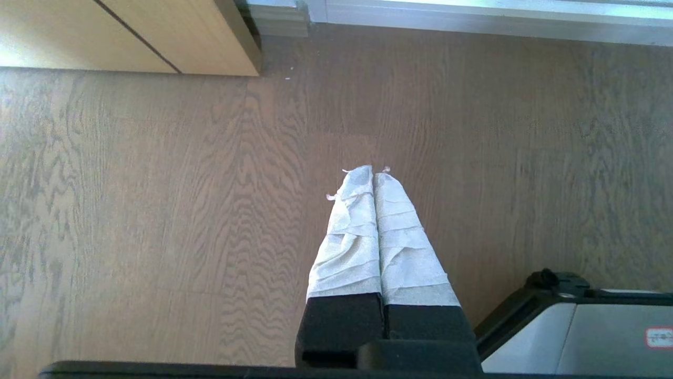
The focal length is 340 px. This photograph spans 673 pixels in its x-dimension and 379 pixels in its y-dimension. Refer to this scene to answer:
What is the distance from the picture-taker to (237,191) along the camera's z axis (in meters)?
0.653

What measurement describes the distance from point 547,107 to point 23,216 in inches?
40.92

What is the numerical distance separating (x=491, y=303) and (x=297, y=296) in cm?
36.1

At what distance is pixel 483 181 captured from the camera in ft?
2.132

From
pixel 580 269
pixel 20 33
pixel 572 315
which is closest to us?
pixel 572 315

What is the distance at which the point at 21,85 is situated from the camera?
68.1 cm

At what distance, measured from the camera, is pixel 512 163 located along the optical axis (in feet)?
2.135

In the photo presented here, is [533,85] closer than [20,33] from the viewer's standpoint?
No

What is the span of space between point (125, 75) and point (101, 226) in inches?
11.82

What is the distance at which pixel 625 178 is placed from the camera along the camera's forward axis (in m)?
0.643

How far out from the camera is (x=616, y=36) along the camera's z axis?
0.643 metres

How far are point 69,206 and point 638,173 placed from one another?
3.587 ft

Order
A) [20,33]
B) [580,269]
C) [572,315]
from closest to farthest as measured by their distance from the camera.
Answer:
1. [572,315]
2. [20,33]
3. [580,269]

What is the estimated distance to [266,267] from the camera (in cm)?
64.0

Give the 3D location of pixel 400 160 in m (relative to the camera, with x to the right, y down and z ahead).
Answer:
(0.121, -0.063, 0.656)

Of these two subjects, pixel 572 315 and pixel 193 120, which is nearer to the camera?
pixel 572 315

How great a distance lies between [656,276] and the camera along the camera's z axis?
62.9cm

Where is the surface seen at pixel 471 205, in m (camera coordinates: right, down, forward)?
(0.253, 0.022, 0.647)

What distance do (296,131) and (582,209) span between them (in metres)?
0.562

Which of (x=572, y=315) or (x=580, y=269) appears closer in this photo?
(x=572, y=315)

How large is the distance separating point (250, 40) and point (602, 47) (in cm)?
66.8

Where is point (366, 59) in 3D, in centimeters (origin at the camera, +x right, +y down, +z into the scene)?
(5.7, -26.2, 67.1)

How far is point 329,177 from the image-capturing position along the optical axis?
2.149ft
